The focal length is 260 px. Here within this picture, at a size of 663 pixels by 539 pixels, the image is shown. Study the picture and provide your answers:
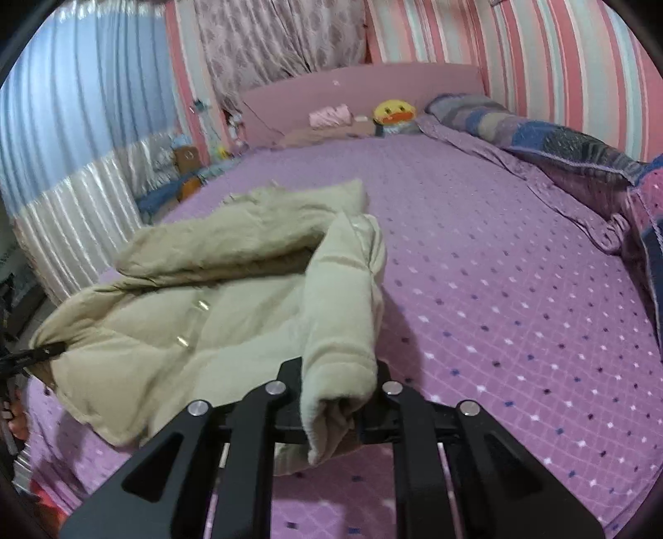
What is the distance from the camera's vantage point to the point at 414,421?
61 mm

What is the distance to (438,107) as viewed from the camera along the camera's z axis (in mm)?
1347

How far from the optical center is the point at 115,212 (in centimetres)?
125.1

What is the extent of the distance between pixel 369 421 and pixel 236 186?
3.682 feet

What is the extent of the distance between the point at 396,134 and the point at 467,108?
51.5cm

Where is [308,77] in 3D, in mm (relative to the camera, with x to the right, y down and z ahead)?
(-184, -1538, 1590)

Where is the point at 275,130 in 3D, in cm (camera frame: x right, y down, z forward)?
(-46.3, -115.6, 183.3)

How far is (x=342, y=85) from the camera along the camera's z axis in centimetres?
158.3

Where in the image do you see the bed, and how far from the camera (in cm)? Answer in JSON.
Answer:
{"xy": [497, 290], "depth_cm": 31.5}

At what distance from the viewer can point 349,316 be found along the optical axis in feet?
0.306

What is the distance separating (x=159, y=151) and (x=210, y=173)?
26.38 inches

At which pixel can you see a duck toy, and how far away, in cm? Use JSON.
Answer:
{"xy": [394, 113], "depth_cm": 150.0}

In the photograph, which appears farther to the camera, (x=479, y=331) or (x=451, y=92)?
(x=451, y=92)

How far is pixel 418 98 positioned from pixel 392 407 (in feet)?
6.850

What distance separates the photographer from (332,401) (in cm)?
7.0

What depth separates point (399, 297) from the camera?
349 millimetres

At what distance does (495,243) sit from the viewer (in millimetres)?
403

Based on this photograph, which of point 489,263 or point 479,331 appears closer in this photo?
point 479,331

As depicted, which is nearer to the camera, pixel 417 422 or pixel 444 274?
pixel 417 422
